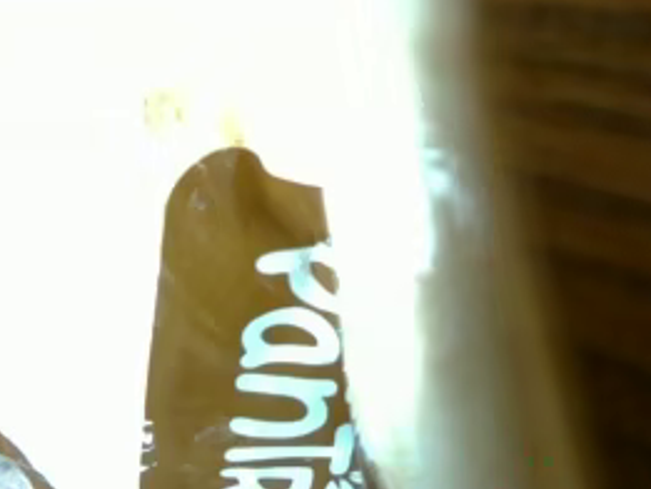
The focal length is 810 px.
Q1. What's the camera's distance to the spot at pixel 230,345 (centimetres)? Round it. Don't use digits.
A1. Eleven centimetres.

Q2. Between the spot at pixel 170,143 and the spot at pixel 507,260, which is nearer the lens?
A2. The spot at pixel 507,260.

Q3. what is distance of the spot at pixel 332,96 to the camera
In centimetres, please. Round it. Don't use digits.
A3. Eight centimetres.

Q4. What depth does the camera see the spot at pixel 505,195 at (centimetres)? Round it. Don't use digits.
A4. Seven centimetres.

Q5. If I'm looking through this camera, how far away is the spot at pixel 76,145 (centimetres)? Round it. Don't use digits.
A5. Twelve centimetres.

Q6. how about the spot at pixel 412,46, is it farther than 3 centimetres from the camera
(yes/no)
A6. Yes.

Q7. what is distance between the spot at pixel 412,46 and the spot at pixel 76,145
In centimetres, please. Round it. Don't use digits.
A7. Six centimetres.

